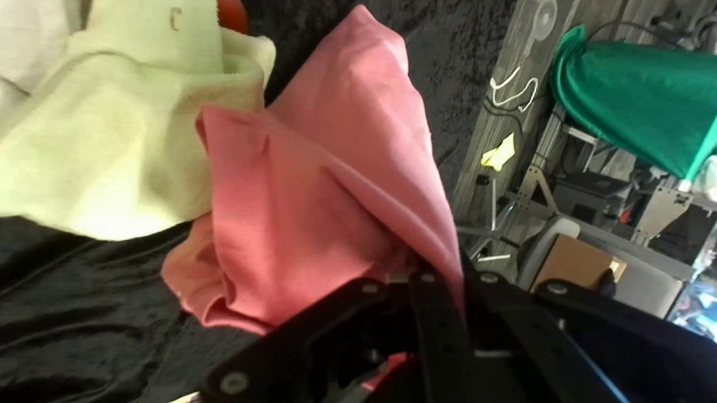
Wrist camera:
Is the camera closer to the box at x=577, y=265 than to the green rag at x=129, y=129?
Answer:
No.
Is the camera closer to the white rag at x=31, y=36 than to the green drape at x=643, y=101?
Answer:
Yes.
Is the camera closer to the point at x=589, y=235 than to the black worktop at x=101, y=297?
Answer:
No.
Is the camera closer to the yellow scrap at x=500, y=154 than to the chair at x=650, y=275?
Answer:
No.
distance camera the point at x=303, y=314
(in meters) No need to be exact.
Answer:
Approximately 0.11m.
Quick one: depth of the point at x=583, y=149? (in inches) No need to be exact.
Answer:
Approximately 121in.
